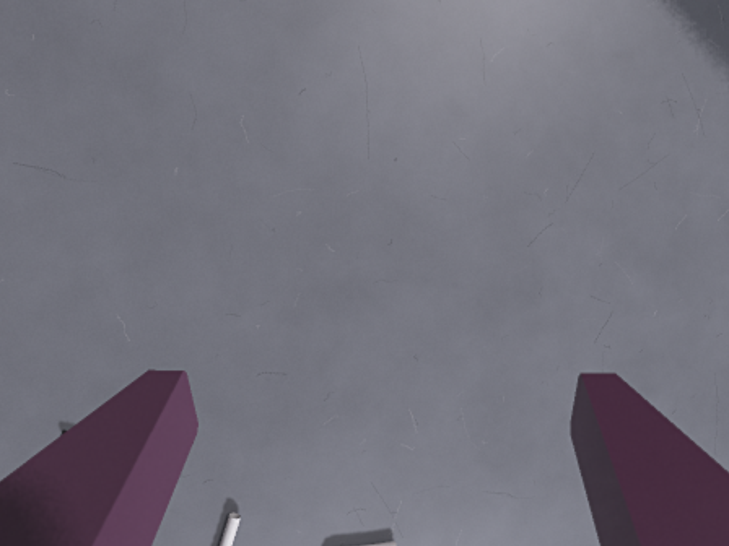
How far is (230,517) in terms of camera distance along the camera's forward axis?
34.4 centimetres

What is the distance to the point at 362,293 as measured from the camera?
347 millimetres

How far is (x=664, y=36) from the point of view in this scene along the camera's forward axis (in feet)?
1.182

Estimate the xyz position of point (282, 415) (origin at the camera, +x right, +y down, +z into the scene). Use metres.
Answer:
(-0.044, 0.077, 0.347)

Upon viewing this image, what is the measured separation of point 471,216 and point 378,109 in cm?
7.7

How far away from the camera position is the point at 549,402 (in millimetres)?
377

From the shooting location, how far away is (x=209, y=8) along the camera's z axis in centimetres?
31.5

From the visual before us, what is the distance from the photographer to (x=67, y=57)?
307 mm

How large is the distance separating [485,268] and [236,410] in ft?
0.512

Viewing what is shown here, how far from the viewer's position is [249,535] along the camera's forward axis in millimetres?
352

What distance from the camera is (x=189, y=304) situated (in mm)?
331

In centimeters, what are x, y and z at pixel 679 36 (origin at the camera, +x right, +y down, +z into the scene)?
(18.6, -14.0, 36.2)

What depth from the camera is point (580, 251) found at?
36.8 centimetres

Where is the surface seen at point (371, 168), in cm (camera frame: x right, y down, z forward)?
(0.4, -5.6, 33.9)
